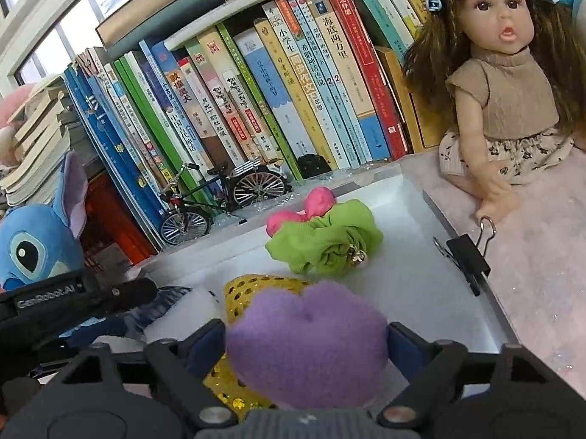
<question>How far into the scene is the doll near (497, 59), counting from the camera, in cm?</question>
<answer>19.6 centimeters</answer>
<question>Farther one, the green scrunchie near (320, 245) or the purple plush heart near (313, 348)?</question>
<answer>the green scrunchie</answer>
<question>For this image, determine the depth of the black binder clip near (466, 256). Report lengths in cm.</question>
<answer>16.4 centimeters</answer>
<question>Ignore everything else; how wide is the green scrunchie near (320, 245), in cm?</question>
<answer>4.7 centimeters</answer>
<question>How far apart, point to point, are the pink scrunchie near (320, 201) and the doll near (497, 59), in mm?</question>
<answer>203 millimeters</answer>
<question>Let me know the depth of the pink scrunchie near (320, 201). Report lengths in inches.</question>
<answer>10.3 inches</answer>
